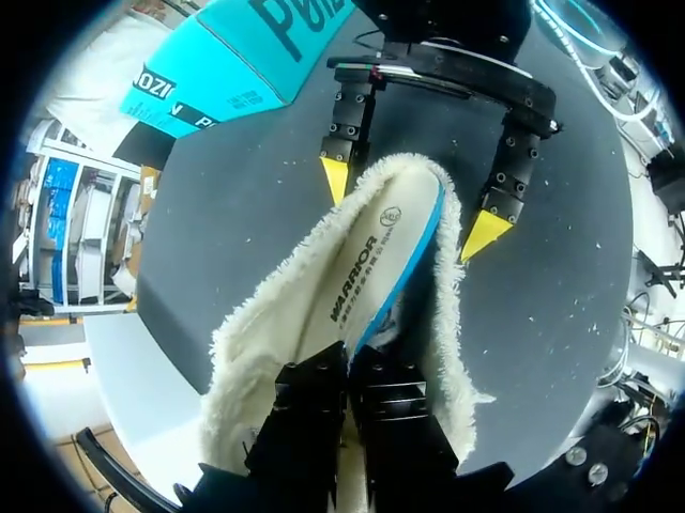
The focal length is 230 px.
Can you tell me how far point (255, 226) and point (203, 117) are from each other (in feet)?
0.665

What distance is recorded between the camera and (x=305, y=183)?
17.8 centimetres

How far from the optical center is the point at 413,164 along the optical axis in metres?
0.113

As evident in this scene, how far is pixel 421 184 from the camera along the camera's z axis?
0.112 meters

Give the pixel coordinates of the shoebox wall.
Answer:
(247,53)

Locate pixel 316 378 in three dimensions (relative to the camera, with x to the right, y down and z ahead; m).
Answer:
(-0.014, 0.045, 0.080)

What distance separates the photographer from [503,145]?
3.17 inches

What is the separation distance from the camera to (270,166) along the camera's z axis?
192mm

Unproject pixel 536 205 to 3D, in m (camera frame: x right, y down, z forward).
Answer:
(0.136, -0.044, 0.122)

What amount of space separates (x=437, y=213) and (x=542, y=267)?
98mm

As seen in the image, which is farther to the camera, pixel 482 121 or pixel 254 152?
pixel 254 152

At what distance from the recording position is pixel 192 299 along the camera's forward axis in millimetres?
220

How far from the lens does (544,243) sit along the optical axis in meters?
0.119

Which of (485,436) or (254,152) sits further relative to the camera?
(254,152)

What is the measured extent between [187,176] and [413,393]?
0.358 metres

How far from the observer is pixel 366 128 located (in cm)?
11.3

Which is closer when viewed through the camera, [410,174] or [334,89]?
[410,174]

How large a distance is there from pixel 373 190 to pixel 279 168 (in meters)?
0.113
